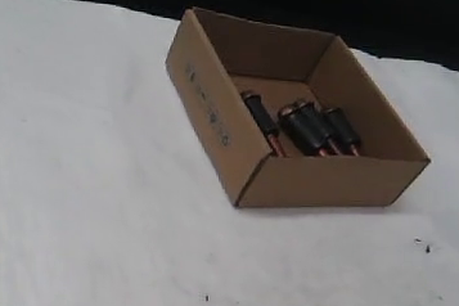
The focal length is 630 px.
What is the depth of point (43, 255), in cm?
33.5
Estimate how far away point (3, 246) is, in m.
0.33
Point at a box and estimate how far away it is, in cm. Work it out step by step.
Position in the image: (327, 180)
Opposite edges: (206, 9), (348, 206)
Span in pixels = √((348 - 206)² + (206 - 9)²) = 243 px
Real span ≈ 18.0 cm
Distance from the camera = focal length · real span / span in pixels = 630 · 18.0 / 243 = 46.7 cm
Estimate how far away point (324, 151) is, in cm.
48.9
